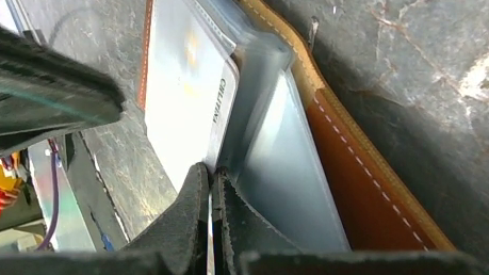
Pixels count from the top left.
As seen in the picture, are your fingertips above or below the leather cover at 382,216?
Above.
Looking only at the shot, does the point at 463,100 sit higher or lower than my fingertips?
Higher.
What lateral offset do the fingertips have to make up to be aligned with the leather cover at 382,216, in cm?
3.8 cm right.
